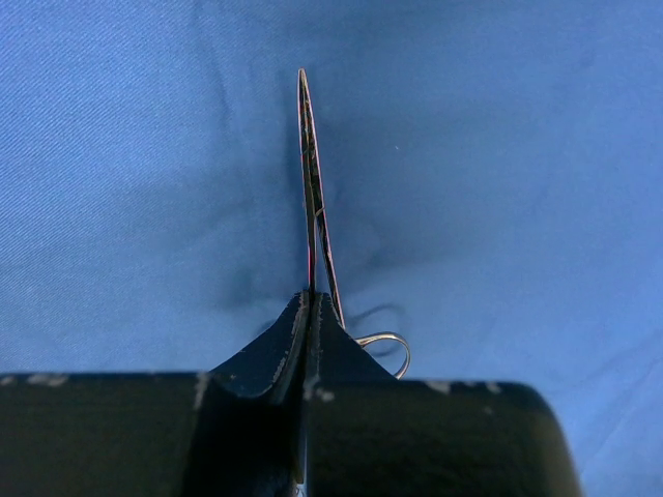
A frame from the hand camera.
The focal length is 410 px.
- camera depth of the surface at [38, 41]: 10 centimetres.
- farther of the surface at [615, 216] and the surface at [88, 163]: The surface at [615, 216].
- the surface at [410, 432] depth from viewpoint: 3 centimetres.
- depth reading for the surface at [431, 150]: 13 centimetres.
- dist the surface at [497, 28] to the surface at [431, 150]: 4 centimetres.
- true distance the surface at [615, 216] to the surface at [38, 41]: 20 centimetres.
